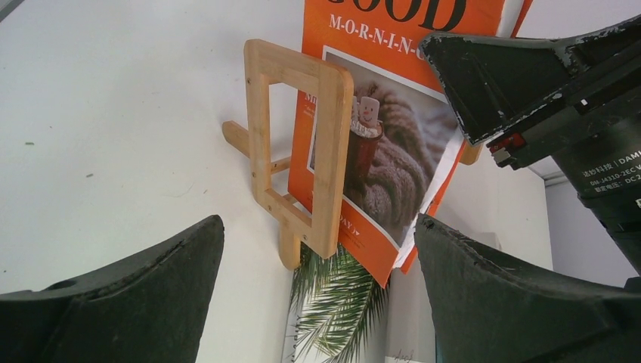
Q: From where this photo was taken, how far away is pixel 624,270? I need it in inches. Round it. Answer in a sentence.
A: From the lens, pixel 624,270 is about 29 in away.
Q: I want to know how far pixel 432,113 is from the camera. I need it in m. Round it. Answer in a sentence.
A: Along the camera's viewing axis, pixel 432,113 is 0.23 m out.
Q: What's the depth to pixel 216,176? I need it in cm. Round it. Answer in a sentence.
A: The distance from the camera to pixel 216,176 is 42 cm.
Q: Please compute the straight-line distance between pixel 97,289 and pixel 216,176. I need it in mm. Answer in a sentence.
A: The real-world distance between pixel 97,289 and pixel 216,176 is approximately 369 mm.
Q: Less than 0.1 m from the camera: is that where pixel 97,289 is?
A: yes
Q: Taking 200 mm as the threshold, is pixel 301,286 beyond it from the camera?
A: yes
